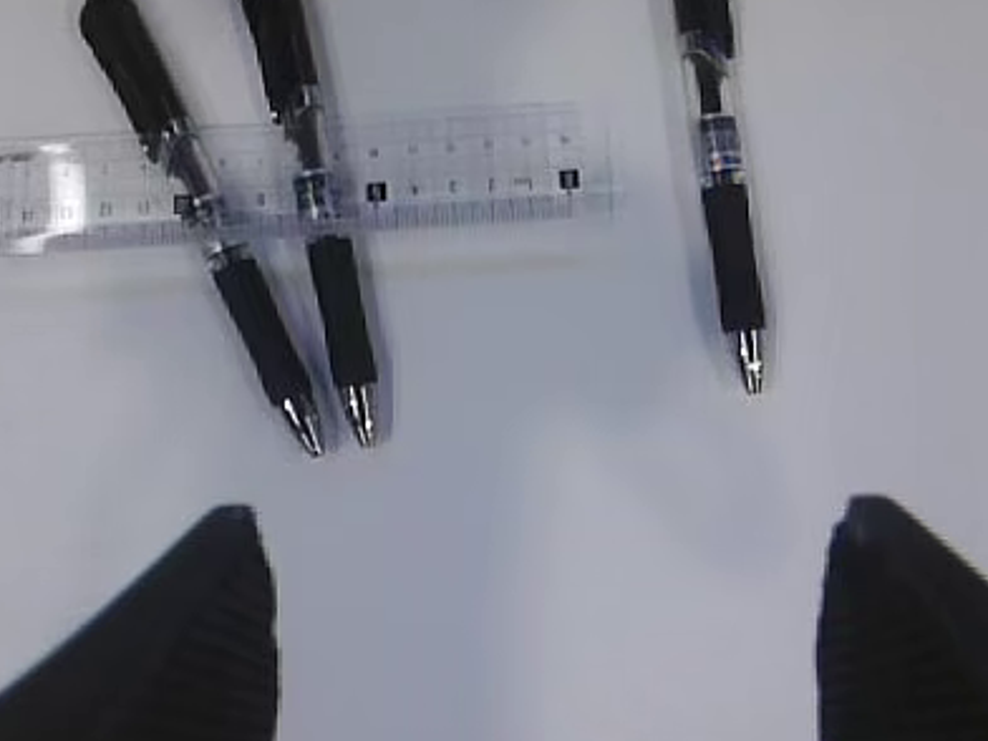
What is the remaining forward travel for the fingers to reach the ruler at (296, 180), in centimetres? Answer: About 20.6 centimetres, forward only.
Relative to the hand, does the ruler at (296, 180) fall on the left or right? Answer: Left!
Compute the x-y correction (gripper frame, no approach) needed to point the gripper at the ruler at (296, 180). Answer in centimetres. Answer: It's 5.9 centimetres left and 3.7 centimetres down in the gripper's frame.
